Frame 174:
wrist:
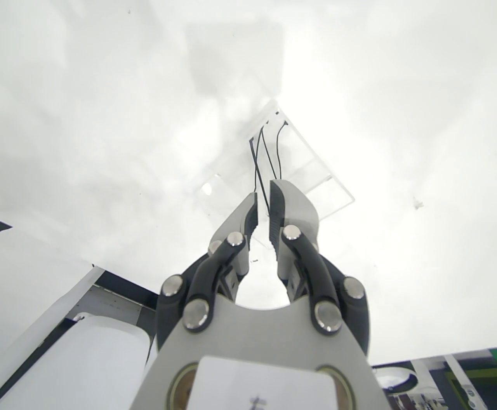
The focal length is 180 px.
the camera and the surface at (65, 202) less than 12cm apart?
No.
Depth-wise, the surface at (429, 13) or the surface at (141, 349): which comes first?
The surface at (429, 13).
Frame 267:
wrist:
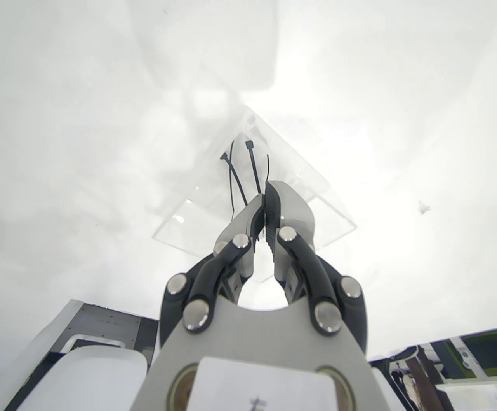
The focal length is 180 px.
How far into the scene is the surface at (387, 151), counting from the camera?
12.4cm.
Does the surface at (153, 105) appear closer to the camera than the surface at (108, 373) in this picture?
Yes.
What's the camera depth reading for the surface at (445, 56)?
9.3cm.
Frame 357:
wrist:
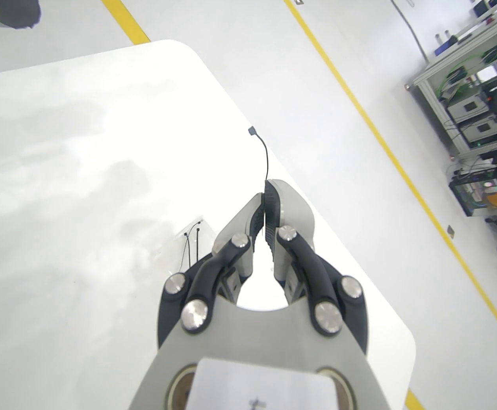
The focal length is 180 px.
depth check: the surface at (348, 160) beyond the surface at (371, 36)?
No.
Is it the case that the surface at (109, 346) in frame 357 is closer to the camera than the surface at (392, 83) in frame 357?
Yes.
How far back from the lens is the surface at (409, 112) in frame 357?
190.0cm.
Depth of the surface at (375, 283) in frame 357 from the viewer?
131.1cm.
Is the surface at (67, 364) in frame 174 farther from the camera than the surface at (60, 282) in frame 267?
Yes.
